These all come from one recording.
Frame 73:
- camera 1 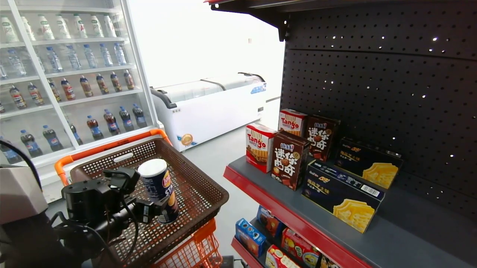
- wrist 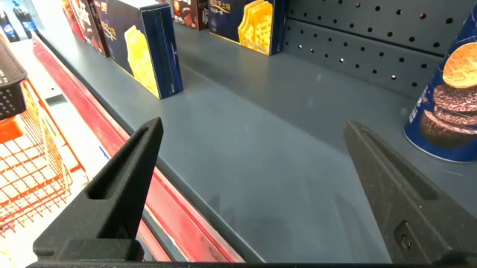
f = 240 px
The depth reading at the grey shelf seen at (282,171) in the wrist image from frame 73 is 233 mm.
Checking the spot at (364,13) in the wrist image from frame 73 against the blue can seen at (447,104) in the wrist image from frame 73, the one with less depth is the blue can seen at (447,104) in the wrist image from frame 73.
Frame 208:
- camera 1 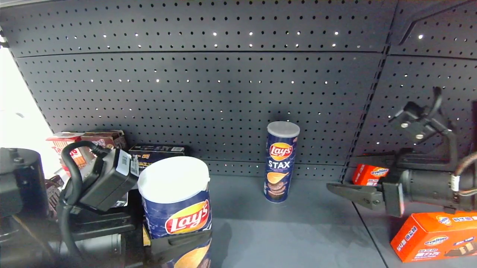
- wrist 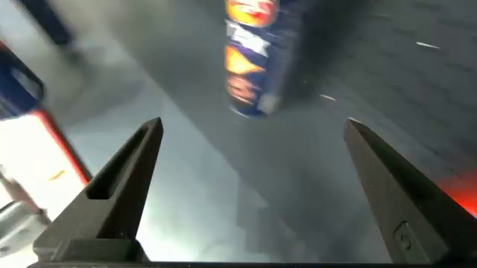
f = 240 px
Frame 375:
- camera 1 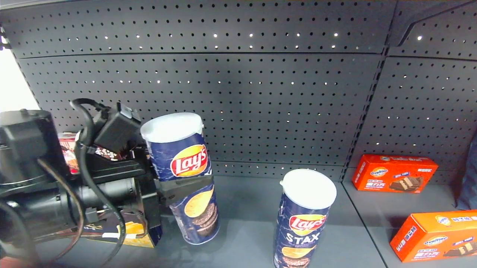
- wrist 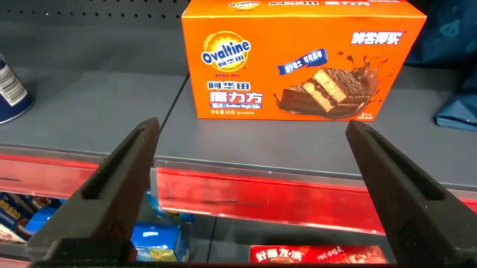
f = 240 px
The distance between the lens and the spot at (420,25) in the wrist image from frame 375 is 176 mm.
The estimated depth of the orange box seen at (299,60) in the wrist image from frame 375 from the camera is 200 mm.
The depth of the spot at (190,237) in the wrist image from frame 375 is 547 mm.
